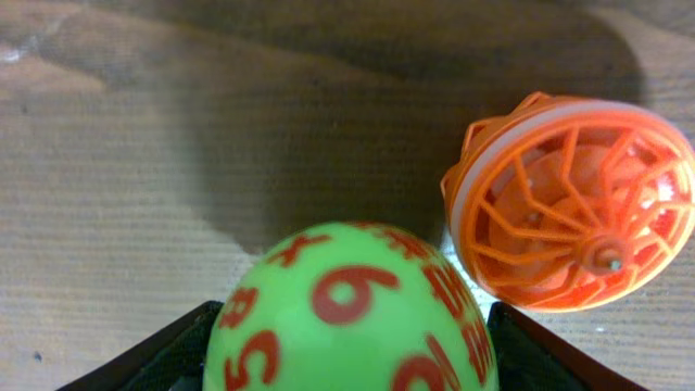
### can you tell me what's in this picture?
a green round object with red numbers and letters is at the gripper, next to an orange plastic piece with a web-like lattice, over a wooden surface.

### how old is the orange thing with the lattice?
can't tell from the photo

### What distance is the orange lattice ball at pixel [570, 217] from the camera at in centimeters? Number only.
7.2

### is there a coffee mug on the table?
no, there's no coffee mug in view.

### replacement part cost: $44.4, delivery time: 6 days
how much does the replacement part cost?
$44.4

